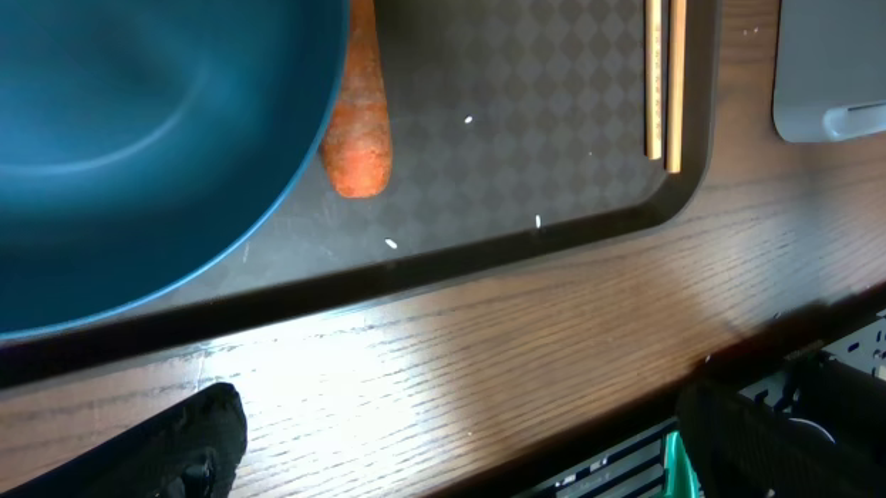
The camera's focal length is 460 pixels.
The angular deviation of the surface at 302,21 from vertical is 25°.
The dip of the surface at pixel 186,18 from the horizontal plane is 4°.
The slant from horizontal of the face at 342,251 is 1°.
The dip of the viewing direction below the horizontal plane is 64°.
